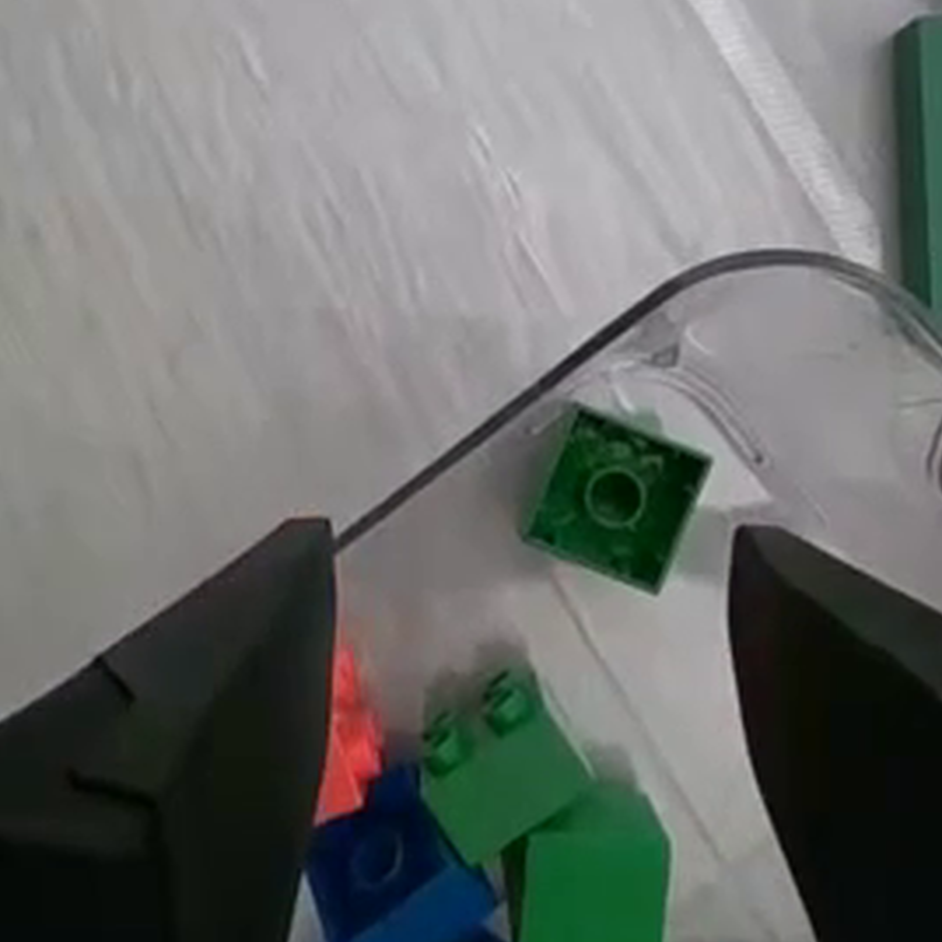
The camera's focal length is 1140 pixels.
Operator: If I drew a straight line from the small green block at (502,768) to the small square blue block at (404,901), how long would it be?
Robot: ~33 mm
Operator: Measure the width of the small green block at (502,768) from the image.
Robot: ~32 mm
